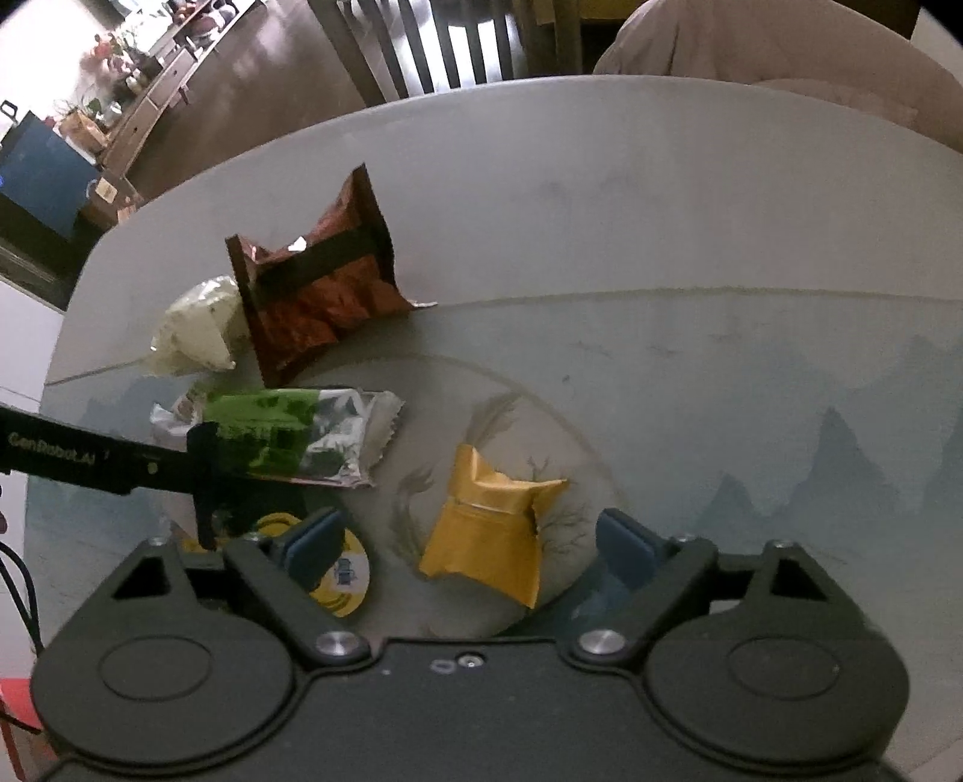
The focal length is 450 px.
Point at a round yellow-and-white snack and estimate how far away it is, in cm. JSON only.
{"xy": [346, 577], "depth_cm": 19.4}
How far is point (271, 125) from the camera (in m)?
1.559
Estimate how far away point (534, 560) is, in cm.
17.3
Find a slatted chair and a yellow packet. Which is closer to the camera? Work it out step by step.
Slatted chair: pixel (457, 43), depth ≈ 145.9 cm
Yellow packet: pixel (494, 535), depth ≈ 16.8 cm
Depths: 16.8 < 145.9
Closer: yellow packet
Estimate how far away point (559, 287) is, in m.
0.215
